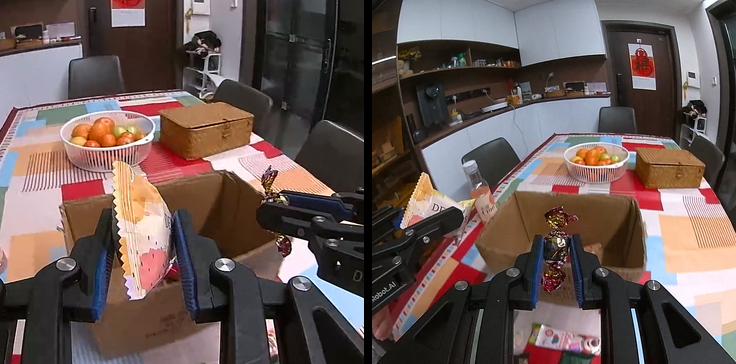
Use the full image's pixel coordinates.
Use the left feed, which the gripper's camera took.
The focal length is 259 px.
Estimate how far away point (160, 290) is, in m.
0.186
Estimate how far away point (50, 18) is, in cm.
189.0
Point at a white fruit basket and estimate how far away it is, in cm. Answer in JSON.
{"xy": [106, 138], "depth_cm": 62.7}
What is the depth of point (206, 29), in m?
2.337
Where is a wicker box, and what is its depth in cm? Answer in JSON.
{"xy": [205, 128], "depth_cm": 65.0}
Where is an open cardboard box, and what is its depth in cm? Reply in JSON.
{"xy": [215, 198], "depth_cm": 36.9}
